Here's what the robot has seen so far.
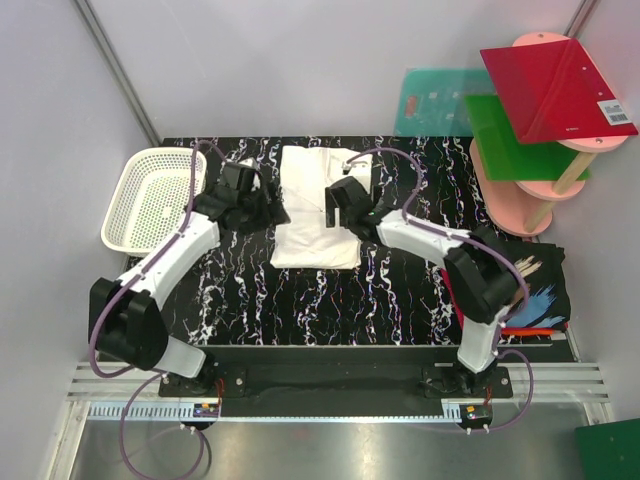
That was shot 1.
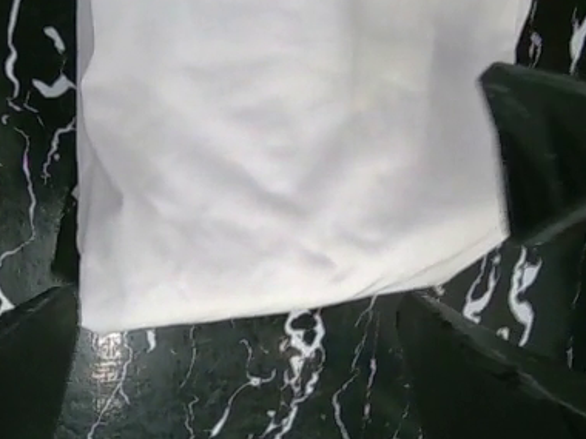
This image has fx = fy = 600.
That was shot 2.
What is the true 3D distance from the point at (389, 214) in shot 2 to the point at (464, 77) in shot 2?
Straight line: 3.8 in.
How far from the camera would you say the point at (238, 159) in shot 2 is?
It's 11.0 in away.
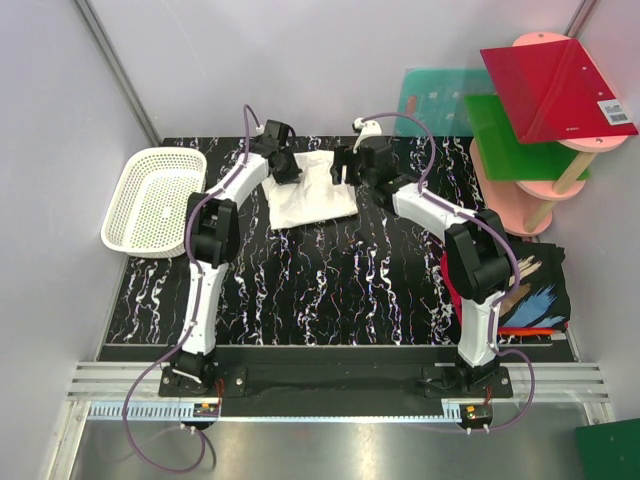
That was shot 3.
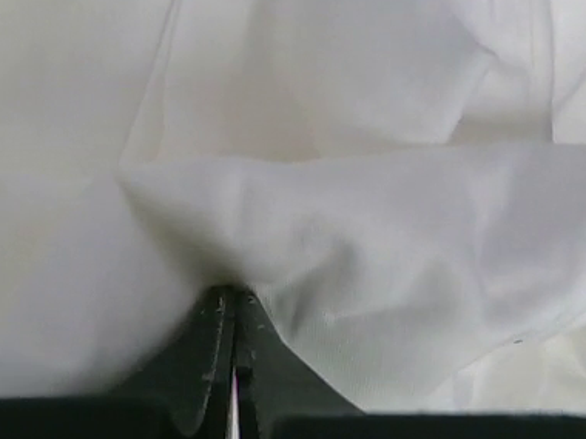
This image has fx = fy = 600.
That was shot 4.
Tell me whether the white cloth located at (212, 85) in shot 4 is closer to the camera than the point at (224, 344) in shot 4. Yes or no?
no
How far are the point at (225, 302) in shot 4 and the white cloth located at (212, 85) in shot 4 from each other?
Straight line: 2.3 in.
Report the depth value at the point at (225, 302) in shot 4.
Roughly 5.1 in.
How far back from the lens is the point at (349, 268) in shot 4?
Roughly 5.5 in from the viewpoint.
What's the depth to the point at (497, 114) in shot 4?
7.1 in or so.
